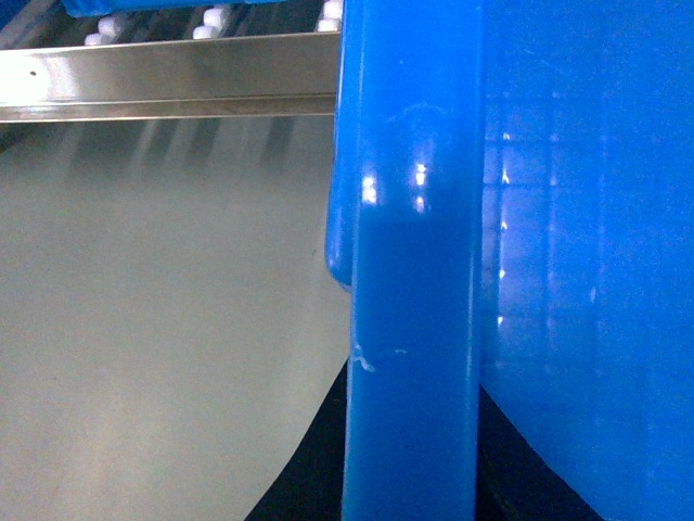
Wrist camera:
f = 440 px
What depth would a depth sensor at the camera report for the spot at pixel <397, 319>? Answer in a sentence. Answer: Its depth is about 61mm.
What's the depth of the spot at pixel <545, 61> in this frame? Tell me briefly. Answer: 212mm from the camera.
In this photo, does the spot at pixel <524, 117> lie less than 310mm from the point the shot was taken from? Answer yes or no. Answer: Yes
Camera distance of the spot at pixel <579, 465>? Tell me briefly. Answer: 185mm from the camera.
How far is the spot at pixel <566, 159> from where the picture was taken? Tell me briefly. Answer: Approximately 208mm.
